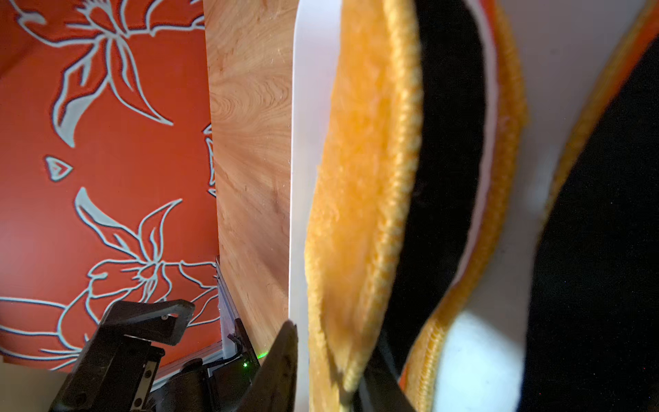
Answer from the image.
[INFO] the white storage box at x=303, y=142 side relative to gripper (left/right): left
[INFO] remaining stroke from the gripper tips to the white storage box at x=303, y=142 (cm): 6.0
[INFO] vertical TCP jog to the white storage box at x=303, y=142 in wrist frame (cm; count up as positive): +5.8
